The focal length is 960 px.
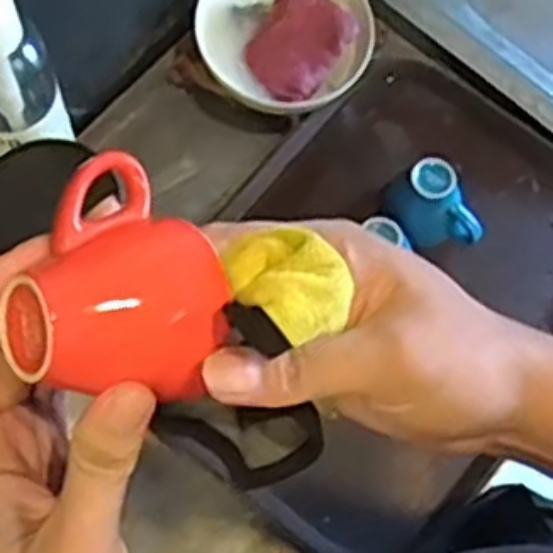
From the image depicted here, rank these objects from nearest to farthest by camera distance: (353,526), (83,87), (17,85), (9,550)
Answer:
1. (9,550)
2. (17,85)
3. (353,526)
4. (83,87)

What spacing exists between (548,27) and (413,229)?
14.89 inches

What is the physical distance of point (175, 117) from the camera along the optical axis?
33.06 inches

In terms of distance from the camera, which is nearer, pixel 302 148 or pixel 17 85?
pixel 17 85

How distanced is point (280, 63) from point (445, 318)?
506mm

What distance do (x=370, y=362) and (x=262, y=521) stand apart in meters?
0.444

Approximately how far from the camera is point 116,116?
0.868m

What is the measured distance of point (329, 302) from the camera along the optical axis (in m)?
0.303

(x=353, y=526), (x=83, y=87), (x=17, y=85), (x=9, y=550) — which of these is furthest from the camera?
(x=83, y=87)

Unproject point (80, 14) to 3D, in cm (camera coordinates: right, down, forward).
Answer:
(-14.9, -19.9, 74.6)

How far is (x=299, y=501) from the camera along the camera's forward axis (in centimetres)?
72.3

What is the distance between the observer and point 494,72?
2.792 feet

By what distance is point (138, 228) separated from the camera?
33.0 centimetres

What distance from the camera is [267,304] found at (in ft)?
0.976

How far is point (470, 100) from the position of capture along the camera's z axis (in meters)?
0.850

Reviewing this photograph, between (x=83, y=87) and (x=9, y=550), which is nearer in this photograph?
(x=9, y=550)

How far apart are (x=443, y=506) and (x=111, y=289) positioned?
44.1 centimetres

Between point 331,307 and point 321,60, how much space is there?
534mm

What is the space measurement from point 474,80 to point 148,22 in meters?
0.285

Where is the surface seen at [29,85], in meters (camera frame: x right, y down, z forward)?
(-0.163, -0.125, 0.641)

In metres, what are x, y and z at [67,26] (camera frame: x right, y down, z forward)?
(-0.159, -0.188, 0.740)

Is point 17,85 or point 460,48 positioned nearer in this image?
point 17,85

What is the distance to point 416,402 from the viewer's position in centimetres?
32.7
